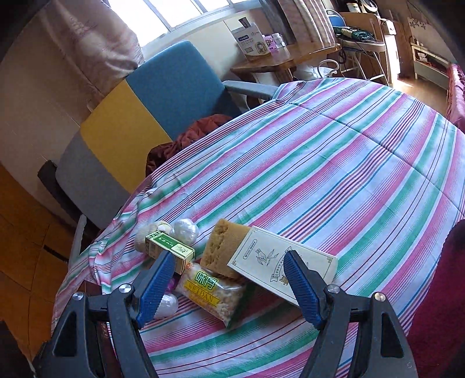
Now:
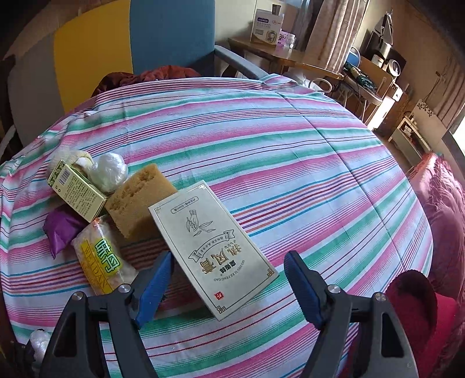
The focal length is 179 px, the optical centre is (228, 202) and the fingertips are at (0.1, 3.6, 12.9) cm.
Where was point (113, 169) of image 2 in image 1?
[186, 230]
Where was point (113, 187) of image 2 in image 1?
[190, 243]
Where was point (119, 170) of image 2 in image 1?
[191, 230]
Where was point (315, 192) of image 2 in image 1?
[350, 183]
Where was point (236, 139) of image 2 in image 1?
[271, 168]
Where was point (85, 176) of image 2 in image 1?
[168, 239]
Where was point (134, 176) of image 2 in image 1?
[212, 234]
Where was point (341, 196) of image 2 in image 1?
[376, 174]
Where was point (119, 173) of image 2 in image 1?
[191, 232]
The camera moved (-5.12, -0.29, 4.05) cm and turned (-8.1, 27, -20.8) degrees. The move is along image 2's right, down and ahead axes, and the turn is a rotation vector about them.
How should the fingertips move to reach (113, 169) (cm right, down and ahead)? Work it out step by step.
Match in image 1: (186, 230)
Lens distortion: too large to triangulate
Depth by eye ≈ 15.7 cm
Right of the camera ≈ -12.1 cm
Down from the camera ≈ -3.5 cm
Offset = (right, down, depth) - fingertips = (-12.1, -3.5, 15.7) - (0.1, 3.6, 12.9) = (-12.2, -7.1, 2.8) cm
Is that point where the fingertips would close? no
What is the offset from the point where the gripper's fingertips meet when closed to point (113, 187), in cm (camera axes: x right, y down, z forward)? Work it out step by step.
Match in image 1: (190, 243)
Lens distortion: too large to triangulate
Depth by eye ≈ 15.6 cm
Right of the camera ≈ -11.9 cm
Down from the camera ≈ -1.6 cm
Offset = (right, down, depth) - fingertips = (-11.9, -1.6, 15.6) - (0.1, 3.6, 12.9) = (-12.0, -5.2, 2.7) cm
Is that point where the fingertips would close? no
